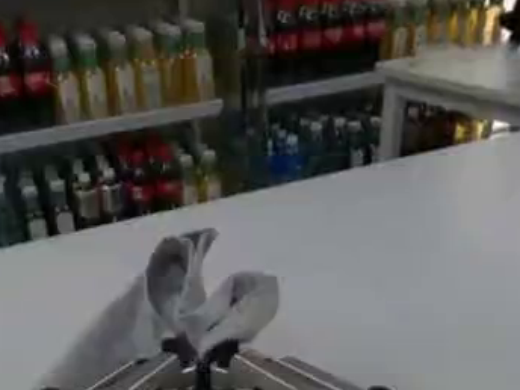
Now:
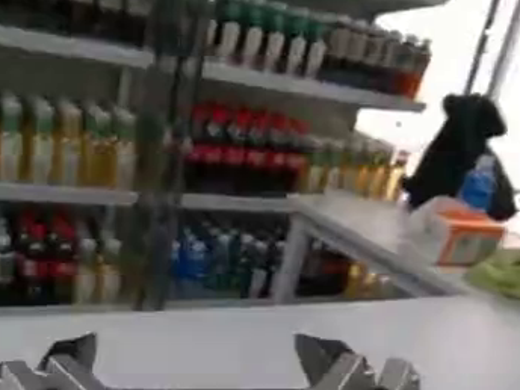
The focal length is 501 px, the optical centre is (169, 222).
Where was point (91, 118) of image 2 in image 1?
[162, 37]
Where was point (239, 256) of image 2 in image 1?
[334, 140]
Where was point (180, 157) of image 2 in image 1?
[257, 54]
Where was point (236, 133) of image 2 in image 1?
[308, 15]
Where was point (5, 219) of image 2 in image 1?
[104, 154]
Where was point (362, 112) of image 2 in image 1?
out of view
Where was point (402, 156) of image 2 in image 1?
out of view
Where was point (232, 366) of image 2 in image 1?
[363, 215]
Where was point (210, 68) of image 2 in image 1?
out of view
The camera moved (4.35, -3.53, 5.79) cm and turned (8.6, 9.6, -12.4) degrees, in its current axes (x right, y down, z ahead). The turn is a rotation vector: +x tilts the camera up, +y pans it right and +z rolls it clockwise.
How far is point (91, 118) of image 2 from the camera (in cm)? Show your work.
Match in image 1: (162, 37)
Lens distortion: small
With the camera's turn undone = (162, 37) rotated by (-8.6, -9.6, 12.4) degrees = (111, 111)
Disparity in x = 111 - 91 = 20 px
Pixels from centre = 111 - 169 = -58 px
Depth = (focal length * move right - pixels from centre * move ahead) / disparity = (501 * 4.35 - (-58) * 5.79) / 20 = (2179.35 - (-335.82)) / 20 = 2515.17 / 20 = 125.8 cm
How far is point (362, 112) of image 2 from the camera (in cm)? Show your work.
Match in image 1: out of view, so can't triangulate
Depth: about 194.6 cm
